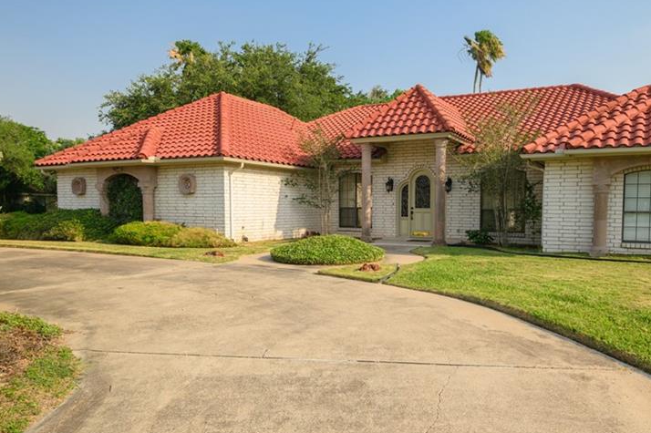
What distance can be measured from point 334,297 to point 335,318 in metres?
1.36

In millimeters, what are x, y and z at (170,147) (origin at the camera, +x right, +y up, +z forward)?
(-5562, 2512, 18245)

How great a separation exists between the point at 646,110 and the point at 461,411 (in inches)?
492

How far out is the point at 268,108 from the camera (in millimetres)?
23617

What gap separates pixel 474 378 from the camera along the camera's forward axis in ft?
14.4

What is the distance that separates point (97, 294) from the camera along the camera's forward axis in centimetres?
870

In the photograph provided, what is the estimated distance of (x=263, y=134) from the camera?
2016cm

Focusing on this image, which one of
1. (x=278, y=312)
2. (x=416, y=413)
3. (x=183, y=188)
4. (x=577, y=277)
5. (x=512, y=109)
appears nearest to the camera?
(x=416, y=413)

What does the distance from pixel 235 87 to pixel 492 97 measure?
17.4 metres

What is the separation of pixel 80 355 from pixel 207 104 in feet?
55.0

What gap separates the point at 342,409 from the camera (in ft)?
12.8

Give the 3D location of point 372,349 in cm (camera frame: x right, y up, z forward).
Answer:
(54, -152, 534)

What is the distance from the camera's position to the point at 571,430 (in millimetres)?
3360

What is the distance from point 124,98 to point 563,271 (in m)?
30.5

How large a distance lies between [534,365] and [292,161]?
51.1 ft

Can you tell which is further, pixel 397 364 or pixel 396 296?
pixel 396 296

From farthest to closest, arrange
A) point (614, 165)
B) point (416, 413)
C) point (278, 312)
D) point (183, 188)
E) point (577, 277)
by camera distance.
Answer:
point (183, 188), point (614, 165), point (577, 277), point (278, 312), point (416, 413)

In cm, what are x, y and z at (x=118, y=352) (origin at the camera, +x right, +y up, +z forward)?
(-232, -155, 565)

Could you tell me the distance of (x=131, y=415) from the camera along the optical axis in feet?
13.3

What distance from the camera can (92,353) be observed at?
565 cm

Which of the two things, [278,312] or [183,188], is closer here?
[278,312]

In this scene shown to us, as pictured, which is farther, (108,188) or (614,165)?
(108,188)

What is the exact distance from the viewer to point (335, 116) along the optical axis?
23.4 meters
